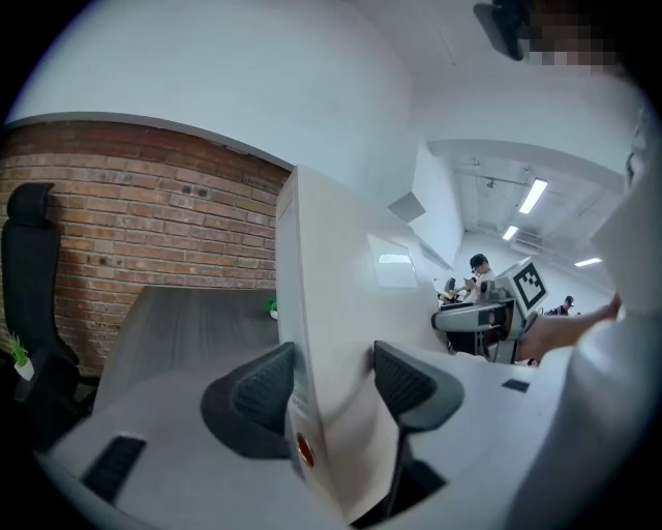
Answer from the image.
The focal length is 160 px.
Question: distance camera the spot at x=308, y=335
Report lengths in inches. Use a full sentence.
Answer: The camera is separated from the spot at x=308, y=335 by 3.1 inches.

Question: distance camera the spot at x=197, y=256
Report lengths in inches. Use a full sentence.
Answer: The camera is separated from the spot at x=197, y=256 by 23.4 inches.

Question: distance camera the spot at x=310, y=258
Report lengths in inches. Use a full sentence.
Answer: The camera is separated from the spot at x=310, y=258 by 3.8 inches.

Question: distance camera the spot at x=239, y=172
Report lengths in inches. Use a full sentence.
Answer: The camera is separated from the spot at x=239, y=172 by 23.8 inches.

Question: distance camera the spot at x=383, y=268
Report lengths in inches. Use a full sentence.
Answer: The camera is separated from the spot at x=383, y=268 by 5.0 inches.

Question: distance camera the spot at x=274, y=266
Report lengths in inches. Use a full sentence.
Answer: The camera is separated from the spot at x=274, y=266 by 34.4 inches.

